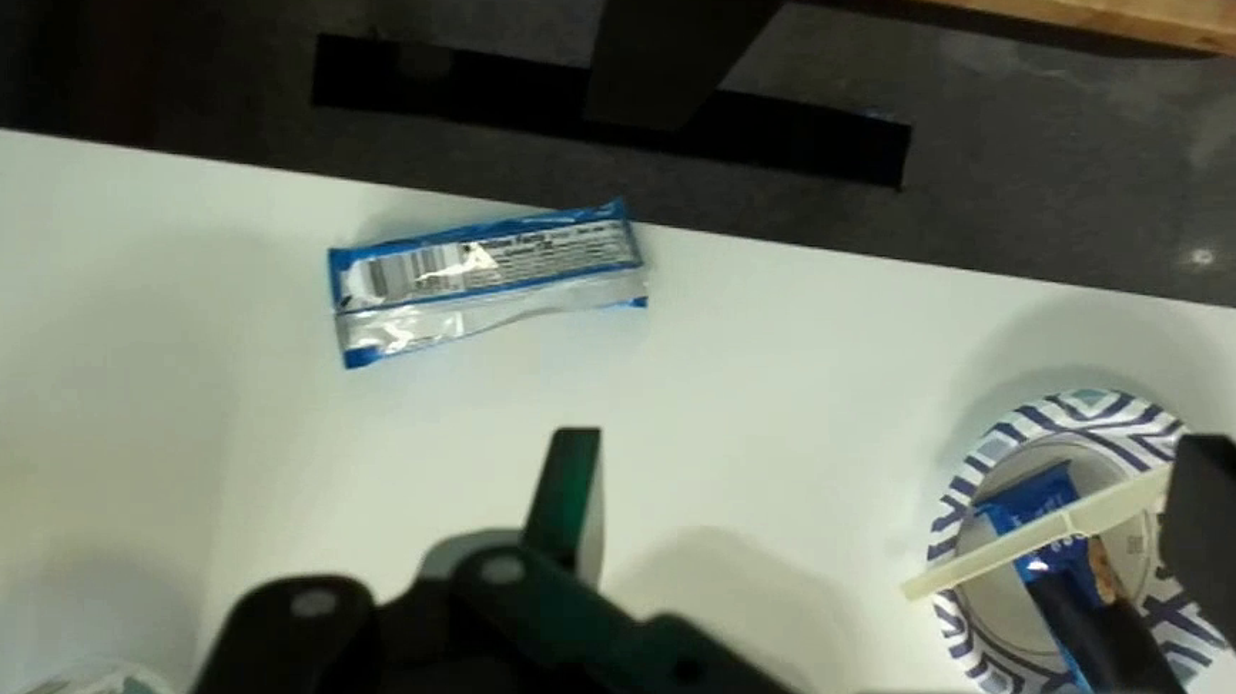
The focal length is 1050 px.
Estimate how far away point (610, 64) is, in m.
0.783
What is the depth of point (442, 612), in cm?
11.3
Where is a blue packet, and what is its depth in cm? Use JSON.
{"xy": [426, 288], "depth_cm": 41.3}
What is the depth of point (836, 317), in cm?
47.2
